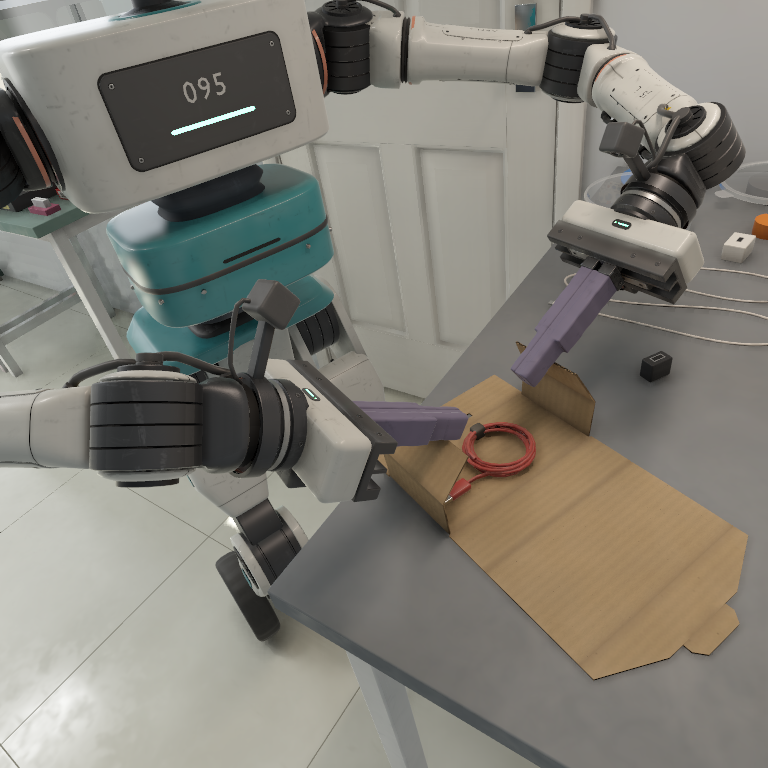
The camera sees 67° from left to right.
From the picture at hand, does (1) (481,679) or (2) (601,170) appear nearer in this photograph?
(1) (481,679)

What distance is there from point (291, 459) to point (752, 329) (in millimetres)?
582

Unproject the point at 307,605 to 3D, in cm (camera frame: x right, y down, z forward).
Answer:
(-6.4, 18.5, 47.9)

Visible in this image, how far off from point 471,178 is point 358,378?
1.929 feet

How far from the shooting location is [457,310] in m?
1.58

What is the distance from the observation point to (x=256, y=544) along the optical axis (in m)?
0.97

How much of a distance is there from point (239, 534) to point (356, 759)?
511mm

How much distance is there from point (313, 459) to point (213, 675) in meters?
1.13

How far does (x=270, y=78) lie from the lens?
0.65 metres

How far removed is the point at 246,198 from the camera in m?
0.75

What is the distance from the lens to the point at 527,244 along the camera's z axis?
1.34 m

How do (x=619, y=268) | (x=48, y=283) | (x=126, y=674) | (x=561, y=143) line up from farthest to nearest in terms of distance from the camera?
(x=48, y=283) → (x=126, y=674) → (x=561, y=143) → (x=619, y=268)

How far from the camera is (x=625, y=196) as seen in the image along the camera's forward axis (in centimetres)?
52.4

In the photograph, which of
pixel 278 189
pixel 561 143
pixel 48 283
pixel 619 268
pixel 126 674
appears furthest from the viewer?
pixel 48 283

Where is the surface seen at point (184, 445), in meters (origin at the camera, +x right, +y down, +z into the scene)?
(-0.114, 0.035, 0.327)

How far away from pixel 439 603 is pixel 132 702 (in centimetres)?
111.7

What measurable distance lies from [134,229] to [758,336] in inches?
30.07

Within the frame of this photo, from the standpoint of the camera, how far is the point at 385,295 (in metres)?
1.70

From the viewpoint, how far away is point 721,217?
89.1cm

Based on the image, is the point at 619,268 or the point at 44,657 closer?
the point at 619,268

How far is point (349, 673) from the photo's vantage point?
123.2 centimetres

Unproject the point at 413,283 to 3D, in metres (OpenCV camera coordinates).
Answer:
(0.083, -0.282, 1.609)

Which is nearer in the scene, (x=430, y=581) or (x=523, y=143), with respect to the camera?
(x=430, y=581)
